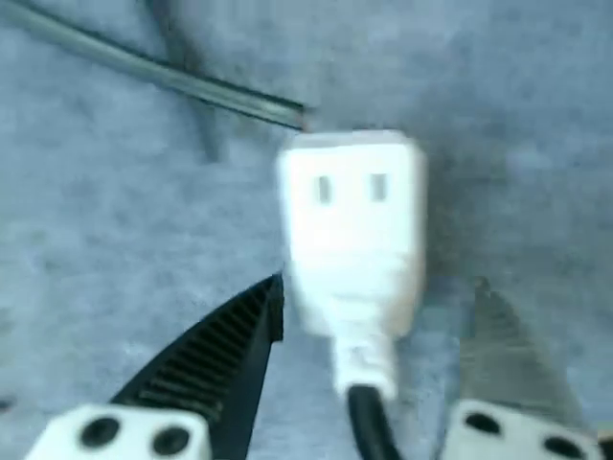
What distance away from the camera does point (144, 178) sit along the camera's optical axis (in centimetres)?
11.8

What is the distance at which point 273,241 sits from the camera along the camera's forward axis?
123 millimetres

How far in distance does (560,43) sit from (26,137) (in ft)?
0.437

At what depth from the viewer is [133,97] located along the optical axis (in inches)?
4.28

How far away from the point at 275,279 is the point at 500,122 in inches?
2.78

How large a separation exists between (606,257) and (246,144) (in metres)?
0.100

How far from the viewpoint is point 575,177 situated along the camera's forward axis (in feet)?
0.353

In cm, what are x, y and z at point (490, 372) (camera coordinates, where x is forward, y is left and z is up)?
(8.7, -3.7, -2.8)

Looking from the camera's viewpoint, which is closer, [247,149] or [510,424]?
[510,424]

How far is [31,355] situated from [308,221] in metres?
0.116

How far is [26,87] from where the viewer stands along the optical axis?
11.0 cm

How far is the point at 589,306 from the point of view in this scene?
122 millimetres

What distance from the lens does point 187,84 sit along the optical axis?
0.106 m

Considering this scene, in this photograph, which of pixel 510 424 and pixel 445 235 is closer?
pixel 510 424

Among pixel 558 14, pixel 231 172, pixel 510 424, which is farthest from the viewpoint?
pixel 231 172

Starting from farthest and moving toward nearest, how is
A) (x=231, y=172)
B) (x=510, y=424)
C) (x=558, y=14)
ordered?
(x=231, y=172) > (x=558, y=14) > (x=510, y=424)

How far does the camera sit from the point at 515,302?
0.124 meters

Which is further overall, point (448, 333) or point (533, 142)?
point (448, 333)

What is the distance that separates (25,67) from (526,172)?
5.01 inches

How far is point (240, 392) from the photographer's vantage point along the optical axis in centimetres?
9.3

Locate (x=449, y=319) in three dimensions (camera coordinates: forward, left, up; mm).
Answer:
(128, -43, -26)

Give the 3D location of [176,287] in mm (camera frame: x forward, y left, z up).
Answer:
(133, 40, -18)
